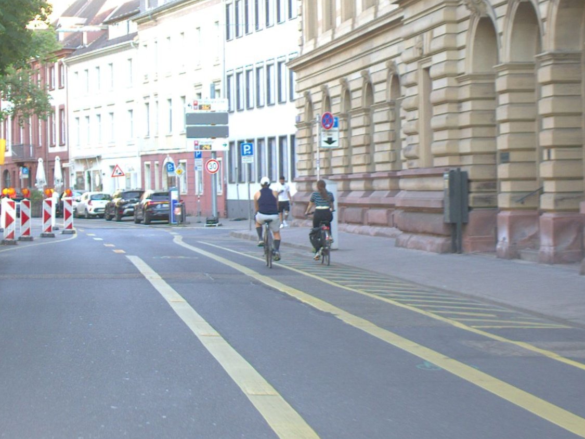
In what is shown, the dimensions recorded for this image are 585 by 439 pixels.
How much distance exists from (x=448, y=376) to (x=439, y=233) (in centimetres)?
2425

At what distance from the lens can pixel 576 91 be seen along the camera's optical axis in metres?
30.2

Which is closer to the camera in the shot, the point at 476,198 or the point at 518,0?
the point at 518,0

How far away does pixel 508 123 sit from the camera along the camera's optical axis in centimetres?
3581

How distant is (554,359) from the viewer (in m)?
15.7

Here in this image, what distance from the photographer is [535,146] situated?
33.1 metres

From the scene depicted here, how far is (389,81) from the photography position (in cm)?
4998

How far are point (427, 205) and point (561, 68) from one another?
388 inches

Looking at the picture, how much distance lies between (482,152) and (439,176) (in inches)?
107

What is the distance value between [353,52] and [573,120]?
80.6ft

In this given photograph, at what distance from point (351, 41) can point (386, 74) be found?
153 inches

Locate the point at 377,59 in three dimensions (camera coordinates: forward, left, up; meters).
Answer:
(50.52, -2.42, 4.51)

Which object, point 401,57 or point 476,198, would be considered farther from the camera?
point 401,57

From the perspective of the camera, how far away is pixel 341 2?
57103mm

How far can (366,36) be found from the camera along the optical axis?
5141 cm

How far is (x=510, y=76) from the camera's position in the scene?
35820mm

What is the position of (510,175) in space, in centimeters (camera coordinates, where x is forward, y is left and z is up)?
(3583, -437, 87)

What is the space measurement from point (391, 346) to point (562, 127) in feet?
47.9

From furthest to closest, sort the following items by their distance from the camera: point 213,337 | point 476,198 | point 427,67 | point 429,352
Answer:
point 427,67
point 476,198
point 213,337
point 429,352

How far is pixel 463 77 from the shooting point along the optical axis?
1450 inches

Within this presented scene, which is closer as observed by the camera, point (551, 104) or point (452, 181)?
point (551, 104)

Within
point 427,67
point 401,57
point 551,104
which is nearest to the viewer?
point 551,104

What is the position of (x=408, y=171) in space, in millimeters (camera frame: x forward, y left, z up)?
(46928, -3043, 1258)
